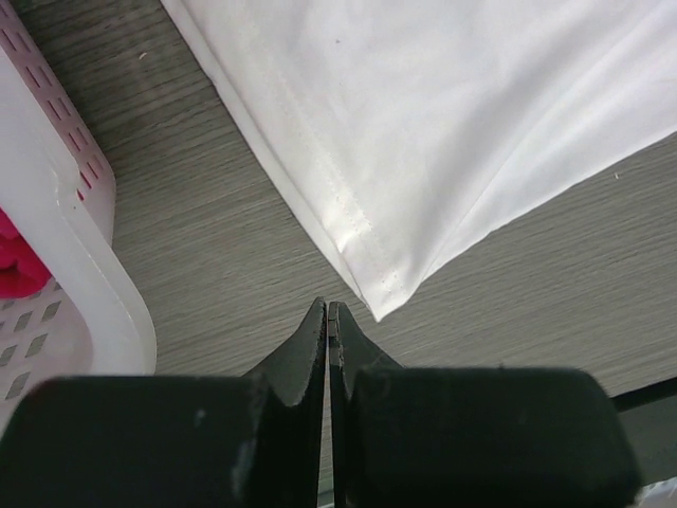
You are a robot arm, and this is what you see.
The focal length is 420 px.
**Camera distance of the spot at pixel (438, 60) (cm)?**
17.1 centimetres

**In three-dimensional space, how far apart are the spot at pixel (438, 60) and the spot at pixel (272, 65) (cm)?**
6.8 centimetres

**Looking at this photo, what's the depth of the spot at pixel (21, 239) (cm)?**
13.1 centimetres

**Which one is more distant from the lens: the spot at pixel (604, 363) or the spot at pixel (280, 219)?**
The spot at pixel (604, 363)

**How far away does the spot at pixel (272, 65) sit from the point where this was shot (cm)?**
16.4 centimetres

